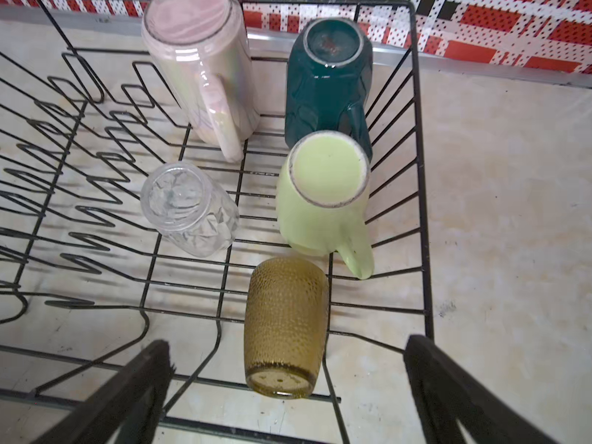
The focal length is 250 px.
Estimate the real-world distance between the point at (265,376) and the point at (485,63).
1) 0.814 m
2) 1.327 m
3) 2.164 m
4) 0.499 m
4
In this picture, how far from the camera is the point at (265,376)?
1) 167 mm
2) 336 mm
1
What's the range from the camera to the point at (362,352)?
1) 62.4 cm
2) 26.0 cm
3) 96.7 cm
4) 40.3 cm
2
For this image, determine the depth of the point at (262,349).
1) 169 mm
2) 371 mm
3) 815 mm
1
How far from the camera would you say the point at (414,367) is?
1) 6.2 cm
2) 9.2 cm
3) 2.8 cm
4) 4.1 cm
2
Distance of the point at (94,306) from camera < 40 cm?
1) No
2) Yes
2
